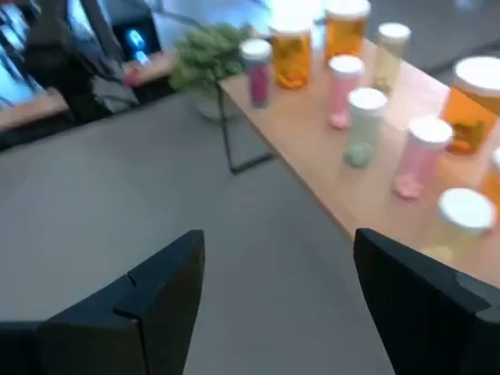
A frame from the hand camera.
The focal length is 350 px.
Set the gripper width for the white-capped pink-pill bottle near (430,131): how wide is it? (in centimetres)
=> 2.4 centimetres
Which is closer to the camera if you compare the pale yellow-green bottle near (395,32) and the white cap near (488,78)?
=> The white cap
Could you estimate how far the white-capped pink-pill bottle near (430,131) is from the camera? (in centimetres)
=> 22.0 centimetres
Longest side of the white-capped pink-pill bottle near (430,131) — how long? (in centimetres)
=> 6.3 centimetres
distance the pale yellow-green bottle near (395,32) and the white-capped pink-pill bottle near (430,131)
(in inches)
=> 5.5 inches
